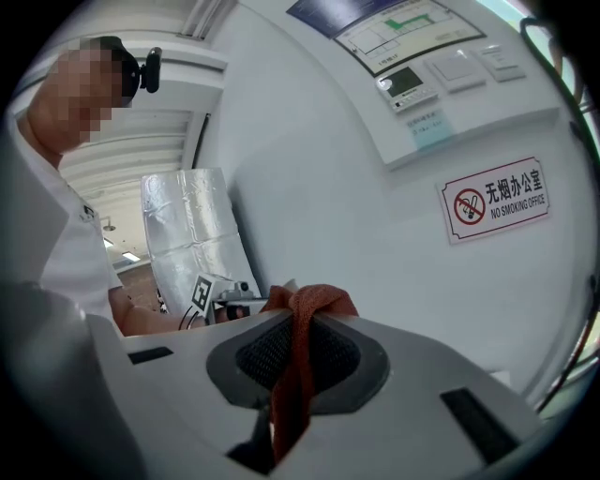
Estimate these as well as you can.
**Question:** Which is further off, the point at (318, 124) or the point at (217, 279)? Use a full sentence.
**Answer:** For the point at (318, 124) versus the point at (217, 279), the deeper object is the point at (318, 124).

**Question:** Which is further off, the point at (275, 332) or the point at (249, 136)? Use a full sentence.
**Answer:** For the point at (275, 332) versus the point at (249, 136), the deeper object is the point at (249, 136).

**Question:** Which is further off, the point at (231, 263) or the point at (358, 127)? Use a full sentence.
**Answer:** For the point at (231, 263) versus the point at (358, 127), the deeper object is the point at (231, 263).

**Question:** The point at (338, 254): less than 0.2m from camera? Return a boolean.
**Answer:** False

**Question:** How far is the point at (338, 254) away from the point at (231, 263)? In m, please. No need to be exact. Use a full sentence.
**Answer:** In the real scene, the point at (338, 254) and the point at (231, 263) are separated by 0.41m, point to point.

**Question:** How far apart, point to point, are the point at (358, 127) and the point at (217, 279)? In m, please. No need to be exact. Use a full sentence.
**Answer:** Taking depth into account, the point at (358, 127) and the point at (217, 279) are 0.43m apart.

